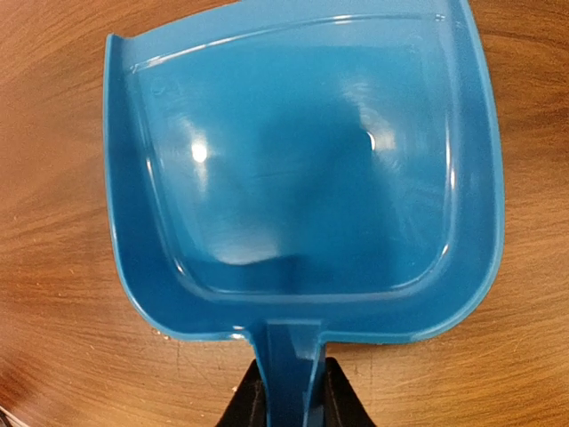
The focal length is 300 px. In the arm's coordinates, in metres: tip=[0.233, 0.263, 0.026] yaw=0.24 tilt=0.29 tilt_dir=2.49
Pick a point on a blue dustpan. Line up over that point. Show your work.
Blue dustpan: at (305, 181)
Going straight down, the gripper lands at: (293, 373)
Offset right in the image ~ 0.002 m
Offset up in the image ~ 0.062 m
Image right, in the arm's axes = (cos(yaw), sin(yaw)) = (cos(0.24), sin(0.24)) = (0.971, 0.238)
Image up, in the arm's axes = (-sin(yaw), cos(yaw)) = (-0.238, 0.971)
Move = offset right * image right + offset up * image up = 0.002 * (0.971, 0.238) + 0.062 * (-0.238, 0.971) = (-0.013, 0.061) m
New position = tip + move = (0.233, 0.263) + (-0.013, 0.061) = (0.220, 0.324) m
Length of the move = sqrt((-0.013)**2 + 0.061**2) = 0.062 m
Already lined up (within 0.02 m)? 0.062 >= 0.02, so no
